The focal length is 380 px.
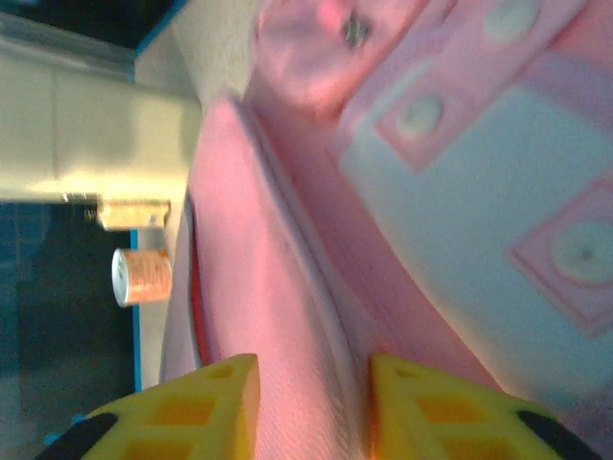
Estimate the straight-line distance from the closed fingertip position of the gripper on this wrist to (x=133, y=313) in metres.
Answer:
0.692

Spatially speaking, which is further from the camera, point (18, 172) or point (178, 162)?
point (178, 162)

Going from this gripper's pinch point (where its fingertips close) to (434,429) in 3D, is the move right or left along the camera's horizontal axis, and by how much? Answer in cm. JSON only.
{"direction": "right", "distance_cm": 1.9}

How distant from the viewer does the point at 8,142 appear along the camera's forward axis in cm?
32.0

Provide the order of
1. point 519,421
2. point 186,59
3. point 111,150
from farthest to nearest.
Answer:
point 186,59
point 111,150
point 519,421

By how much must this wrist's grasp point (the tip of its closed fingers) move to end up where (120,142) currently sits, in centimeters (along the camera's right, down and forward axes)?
(-19.4, -12.8, 28.8)

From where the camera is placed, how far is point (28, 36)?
22.70 inches

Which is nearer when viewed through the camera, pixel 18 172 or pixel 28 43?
pixel 18 172

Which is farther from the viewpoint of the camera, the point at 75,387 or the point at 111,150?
the point at 75,387

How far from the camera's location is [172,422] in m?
0.070

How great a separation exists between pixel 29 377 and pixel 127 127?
1.615 feet

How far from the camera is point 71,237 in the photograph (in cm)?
64.4

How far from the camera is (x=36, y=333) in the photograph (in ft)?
2.016

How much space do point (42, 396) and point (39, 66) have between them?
0.548 metres

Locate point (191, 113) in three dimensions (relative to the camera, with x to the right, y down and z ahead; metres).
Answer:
(-0.137, -0.140, 0.436)

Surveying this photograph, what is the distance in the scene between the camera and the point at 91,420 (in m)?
0.062

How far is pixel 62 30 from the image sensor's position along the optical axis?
1.976ft

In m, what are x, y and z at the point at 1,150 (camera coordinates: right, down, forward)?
(-0.262, -0.071, 0.317)

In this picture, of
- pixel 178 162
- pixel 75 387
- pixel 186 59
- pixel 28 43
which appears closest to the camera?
pixel 178 162

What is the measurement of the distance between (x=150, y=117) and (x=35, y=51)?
35.4 cm

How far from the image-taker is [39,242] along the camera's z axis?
61.3 cm

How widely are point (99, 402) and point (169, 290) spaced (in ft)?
1.084

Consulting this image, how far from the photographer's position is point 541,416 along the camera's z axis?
0.203 ft

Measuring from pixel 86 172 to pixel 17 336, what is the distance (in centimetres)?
40.9

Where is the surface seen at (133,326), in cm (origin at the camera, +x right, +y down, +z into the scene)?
(-32.4, 17.2, 69.3)

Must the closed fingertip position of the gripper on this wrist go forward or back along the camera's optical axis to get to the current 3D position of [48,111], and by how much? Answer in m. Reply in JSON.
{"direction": "forward", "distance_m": 0.246}

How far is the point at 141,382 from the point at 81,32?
0.615m
